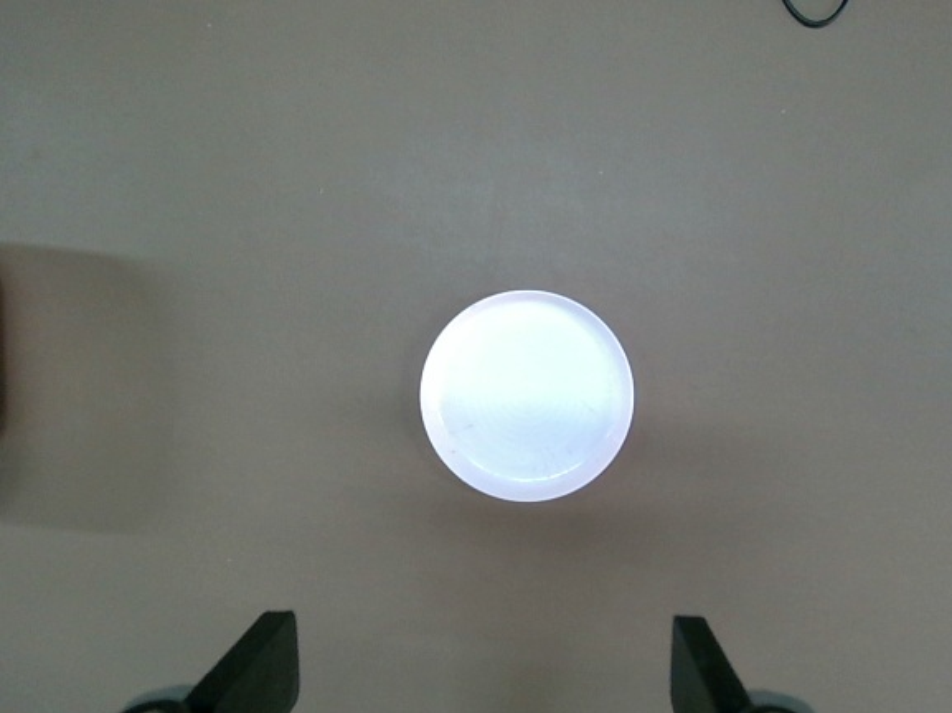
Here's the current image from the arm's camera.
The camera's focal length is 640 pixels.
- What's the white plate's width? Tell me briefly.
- 186 millimeters wide.
